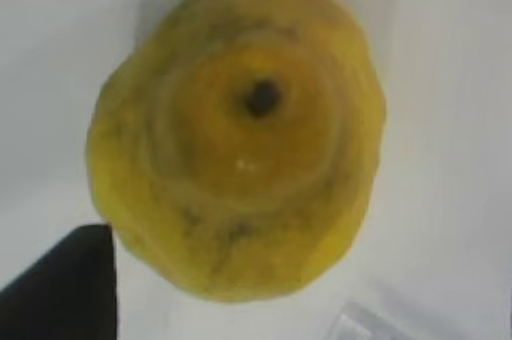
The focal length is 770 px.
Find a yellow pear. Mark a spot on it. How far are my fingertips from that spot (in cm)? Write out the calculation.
Where the fingertips would meet: pixel (316, 279), depth ~ 12.0 cm
Yellow pear: pixel (235, 133), depth ~ 12.8 cm
Ahead = object depth - fingertip depth = 12.8 - 12.0 = 0.8 cm
Right of the fingertips ~ -1.3 cm
Down from the fingertips ~ -2.2 cm
Distance = sqrt(ahead**2 + right**2 + down**2) = sqrt(0.8**2 + (-1.3)**2 + (-2.2)**2) = 2.7 cm
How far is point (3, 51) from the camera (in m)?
0.207
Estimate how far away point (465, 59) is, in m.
0.209
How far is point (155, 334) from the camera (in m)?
0.215
